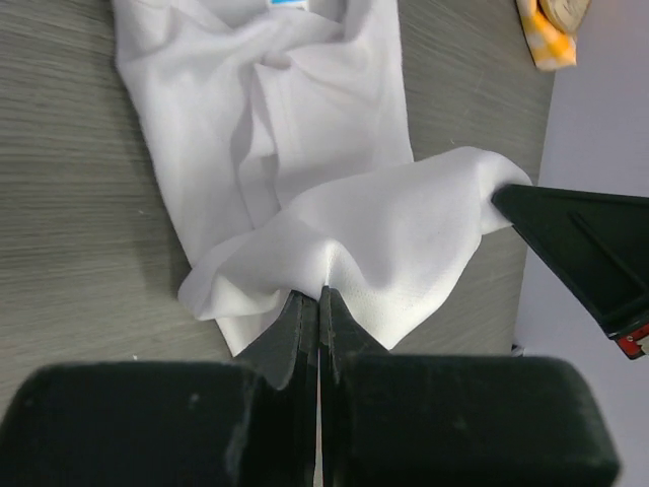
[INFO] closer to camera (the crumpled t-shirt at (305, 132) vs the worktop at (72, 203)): the worktop
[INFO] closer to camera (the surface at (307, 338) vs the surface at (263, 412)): the surface at (263, 412)
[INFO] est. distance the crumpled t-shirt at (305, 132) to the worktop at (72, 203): 0.129 metres
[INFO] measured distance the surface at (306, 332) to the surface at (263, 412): 0.055 metres
